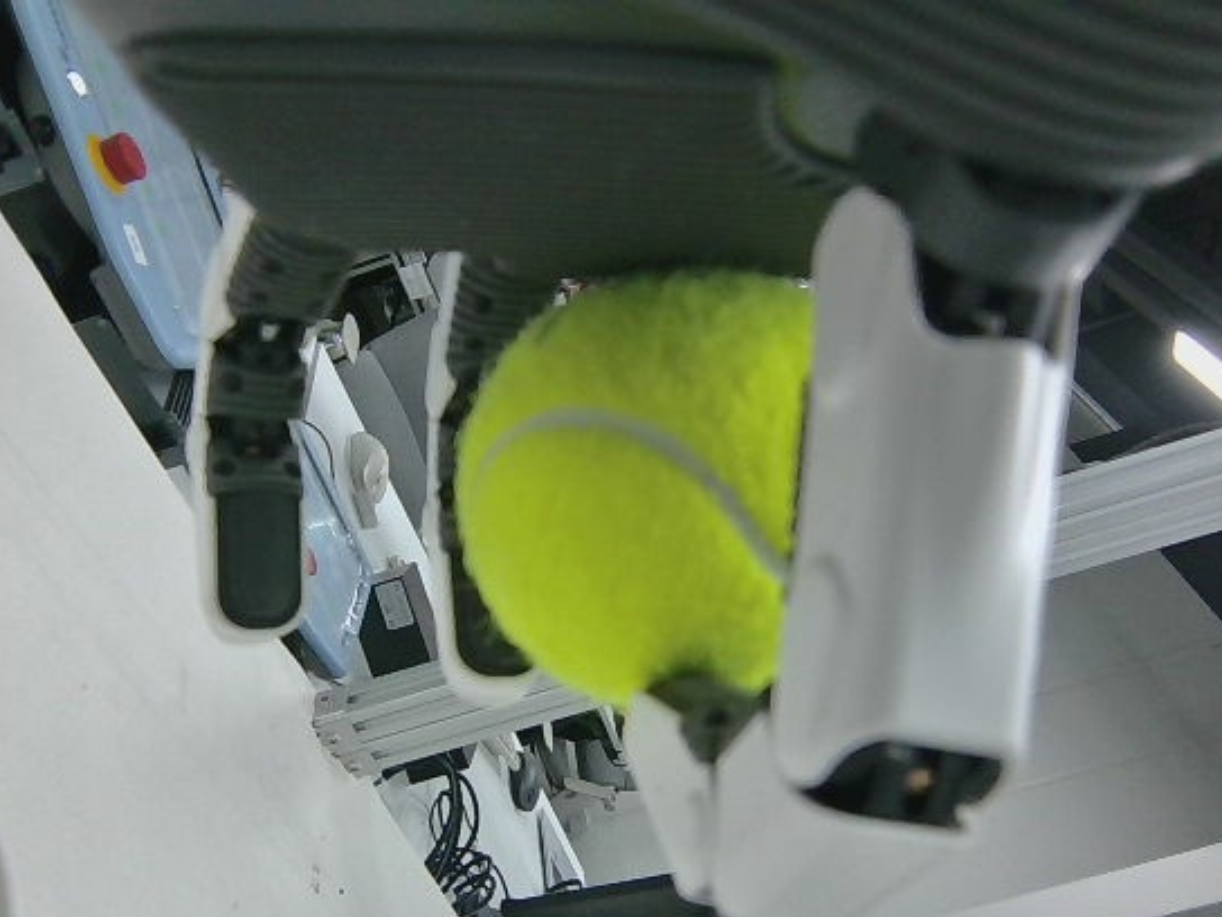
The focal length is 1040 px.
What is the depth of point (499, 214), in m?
0.098
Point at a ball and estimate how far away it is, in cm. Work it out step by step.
Pixel: (652, 484)
Edge pixels: (604, 700), (647, 278)
Size in pixels = sqrt((647 - 604)**2 + (700 - 278)**2) = 424 px
Real size ~ 4.6 cm
Distance from the camera = focal length * real size / size in pixels = 1040 * 4.6 / 424 = 11.3 cm
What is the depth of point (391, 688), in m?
0.712
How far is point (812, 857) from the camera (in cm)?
8.5
